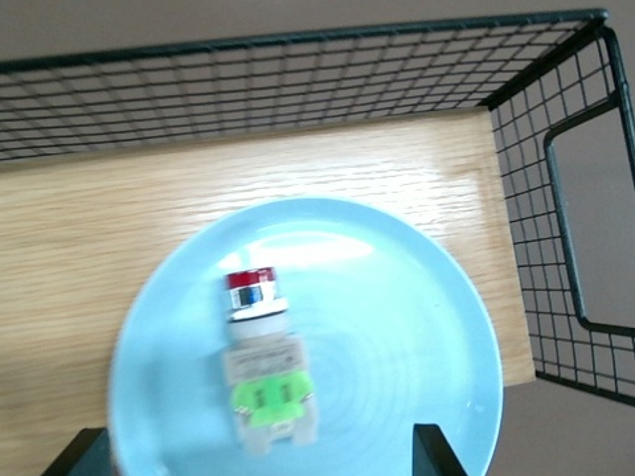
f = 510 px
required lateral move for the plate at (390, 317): right
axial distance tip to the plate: 10.7 cm
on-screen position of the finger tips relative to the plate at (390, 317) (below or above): below
